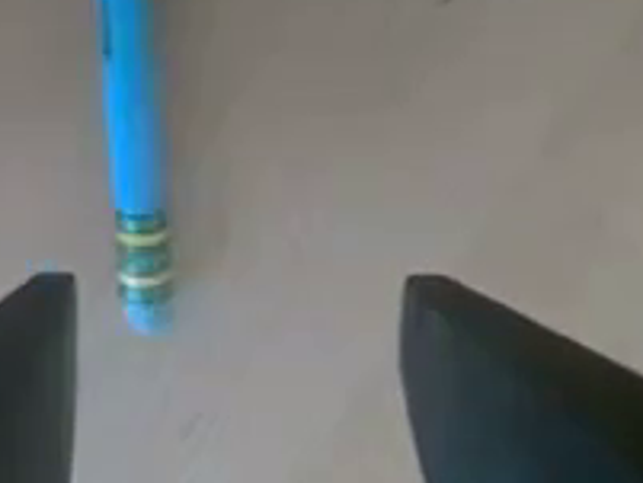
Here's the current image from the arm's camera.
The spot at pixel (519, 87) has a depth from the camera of 6.3 in.
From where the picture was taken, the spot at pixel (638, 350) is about 7.2 in away.
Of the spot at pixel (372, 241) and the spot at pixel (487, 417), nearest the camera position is the spot at pixel (487, 417).
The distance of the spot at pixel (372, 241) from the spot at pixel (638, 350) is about 2.0 in.
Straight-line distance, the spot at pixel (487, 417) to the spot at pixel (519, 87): 3.2 in.
